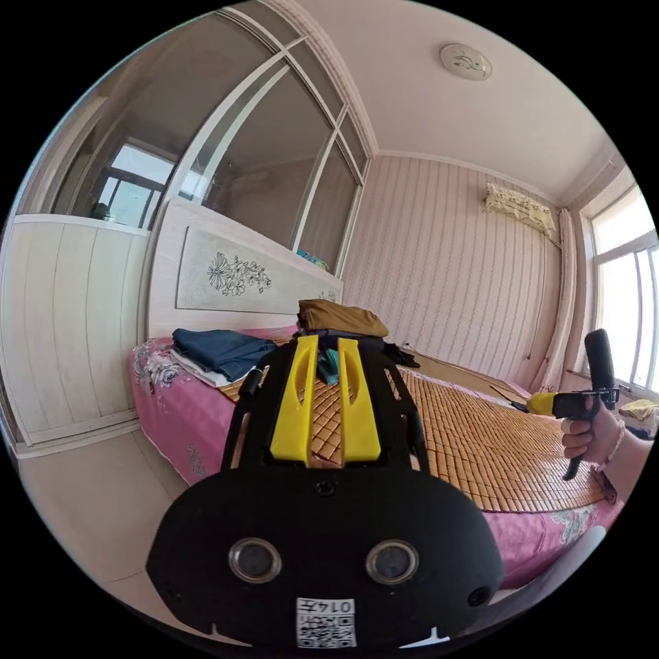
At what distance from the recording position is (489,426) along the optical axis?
52.8 cm

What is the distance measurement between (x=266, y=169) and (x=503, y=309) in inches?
96.65

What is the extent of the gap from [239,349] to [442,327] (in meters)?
1.974

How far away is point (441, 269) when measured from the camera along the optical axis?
1.801 m

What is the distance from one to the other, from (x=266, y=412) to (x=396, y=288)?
2146 mm

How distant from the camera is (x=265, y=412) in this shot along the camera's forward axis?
7.3cm

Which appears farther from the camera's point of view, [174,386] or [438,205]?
[438,205]

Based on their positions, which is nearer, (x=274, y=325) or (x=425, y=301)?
(x=274, y=325)

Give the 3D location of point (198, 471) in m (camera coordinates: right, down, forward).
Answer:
(-0.295, 0.300, 0.301)

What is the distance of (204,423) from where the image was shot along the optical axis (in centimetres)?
30.4

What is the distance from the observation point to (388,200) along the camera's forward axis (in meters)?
1.928

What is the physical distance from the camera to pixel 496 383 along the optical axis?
1.349 metres

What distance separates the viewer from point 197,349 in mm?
448

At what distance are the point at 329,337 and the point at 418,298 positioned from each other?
1667mm

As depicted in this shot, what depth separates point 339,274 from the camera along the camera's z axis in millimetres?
2210

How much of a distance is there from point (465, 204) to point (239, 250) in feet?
7.878

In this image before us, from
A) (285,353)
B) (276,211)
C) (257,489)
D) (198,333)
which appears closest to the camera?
(257,489)

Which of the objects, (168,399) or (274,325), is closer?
(168,399)

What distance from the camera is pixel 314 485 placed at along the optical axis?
46 mm

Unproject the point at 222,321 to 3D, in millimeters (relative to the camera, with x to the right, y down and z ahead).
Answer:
(-510, -67, 822)

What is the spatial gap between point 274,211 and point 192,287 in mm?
779

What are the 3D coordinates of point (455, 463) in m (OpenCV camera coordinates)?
(0.278, 0.286, 0.322)

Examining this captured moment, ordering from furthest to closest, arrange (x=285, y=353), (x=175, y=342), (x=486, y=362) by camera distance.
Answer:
(x=486, y=362), (x=175, y=342), (x=285, y=353)
